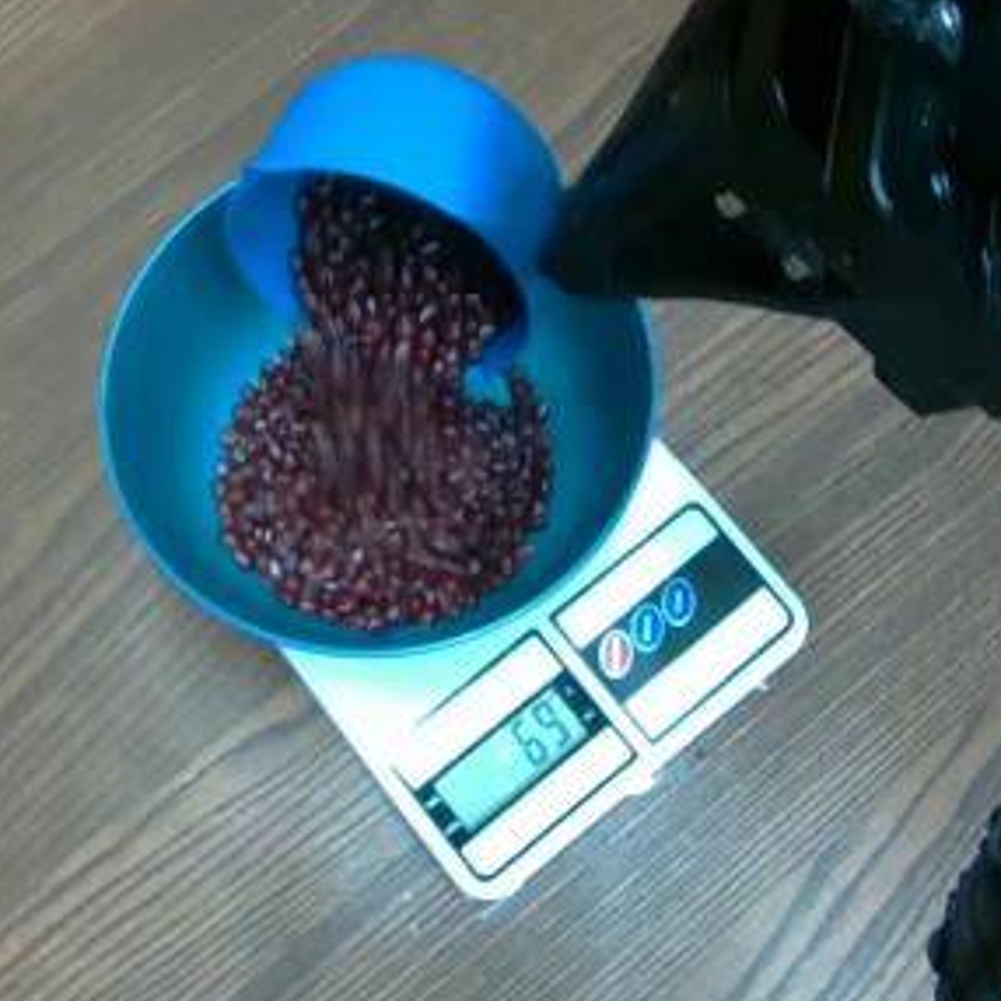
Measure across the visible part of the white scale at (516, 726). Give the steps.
Real size ~ 15.1 cm
Opposite edges: (383, 785), (725, 518)
Size in pixels = sqrt((725 - 383)**2 + (785 - 518)**2) = 434 px
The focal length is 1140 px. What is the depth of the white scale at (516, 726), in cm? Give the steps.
Depth = focal length * real size / size in pixels = 1140 * 15.1 / 434 = 39.7 cm
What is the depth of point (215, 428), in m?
0.39
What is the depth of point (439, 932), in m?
0.38
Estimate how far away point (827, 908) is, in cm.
37.9
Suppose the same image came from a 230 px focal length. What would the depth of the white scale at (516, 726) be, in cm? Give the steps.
Depth = focal length * real size / size in pixels = 230 * 15.1 / 434 = 8.0 cm
